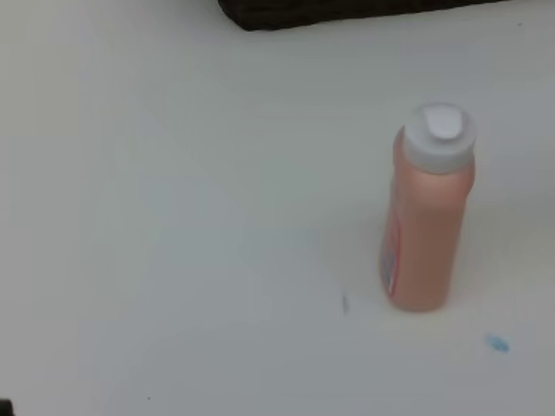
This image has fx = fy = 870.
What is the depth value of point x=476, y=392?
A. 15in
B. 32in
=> A. 15in
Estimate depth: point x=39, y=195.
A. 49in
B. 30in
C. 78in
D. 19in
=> D. 19in
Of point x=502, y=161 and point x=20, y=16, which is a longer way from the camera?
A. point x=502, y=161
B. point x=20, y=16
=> B. point x=20, y=16
